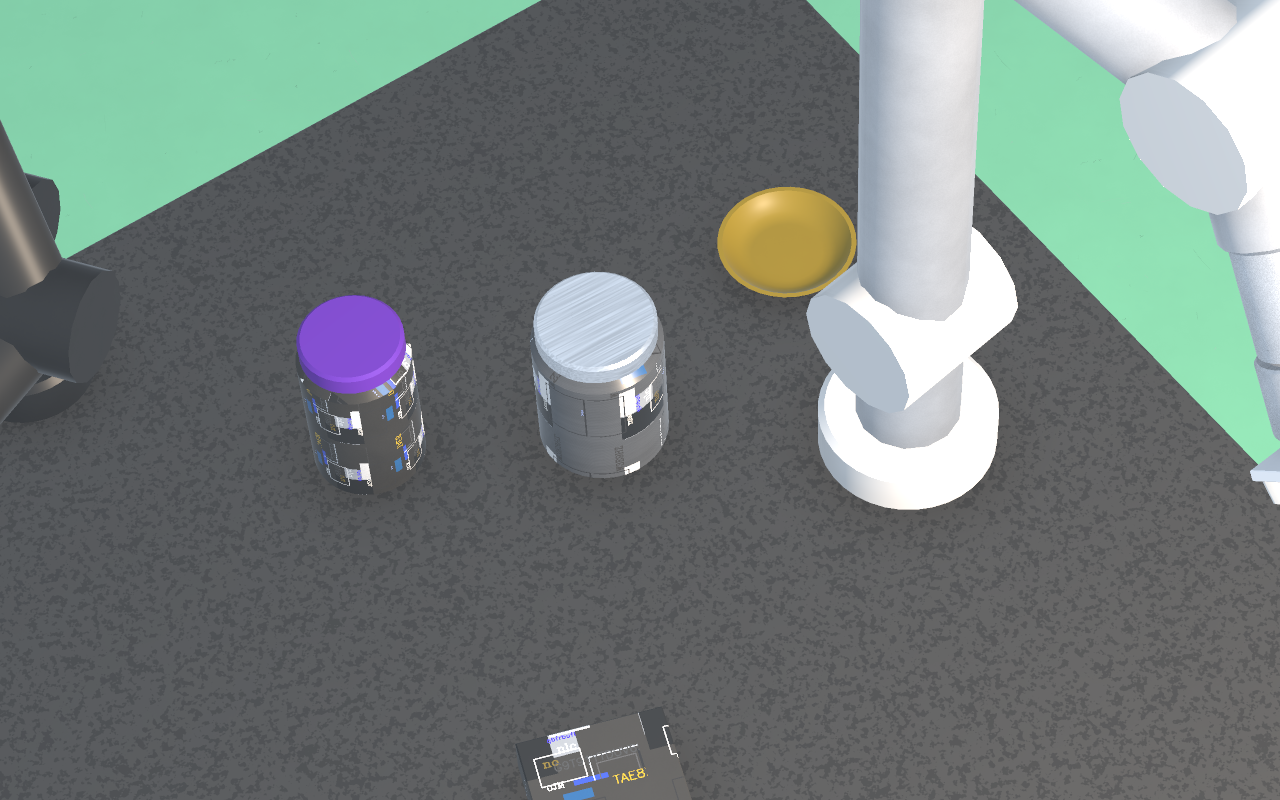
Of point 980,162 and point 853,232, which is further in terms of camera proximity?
point 980,162

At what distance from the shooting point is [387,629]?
2.078 metres

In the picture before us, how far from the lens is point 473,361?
218.4 centimetres

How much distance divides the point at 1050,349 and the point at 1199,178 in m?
0.454

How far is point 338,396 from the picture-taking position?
204.8 cm

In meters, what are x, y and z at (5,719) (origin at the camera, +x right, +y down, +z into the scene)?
(-0.361, 0.182, 2.054)

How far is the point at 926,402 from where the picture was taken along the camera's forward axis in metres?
2.057

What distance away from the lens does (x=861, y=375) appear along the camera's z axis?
2030mm

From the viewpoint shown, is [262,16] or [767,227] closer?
[767,227]

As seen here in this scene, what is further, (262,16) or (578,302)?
(262,16)

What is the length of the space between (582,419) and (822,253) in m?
0.225

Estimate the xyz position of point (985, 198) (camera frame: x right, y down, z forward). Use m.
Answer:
(0.215, -0.125, 2.241)

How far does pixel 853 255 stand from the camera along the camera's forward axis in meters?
2.200

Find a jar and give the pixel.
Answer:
(599,375)

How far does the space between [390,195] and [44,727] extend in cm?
42.0

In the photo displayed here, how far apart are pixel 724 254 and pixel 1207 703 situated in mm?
412

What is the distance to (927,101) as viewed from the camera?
1837mm

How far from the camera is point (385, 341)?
204.8 centimetres
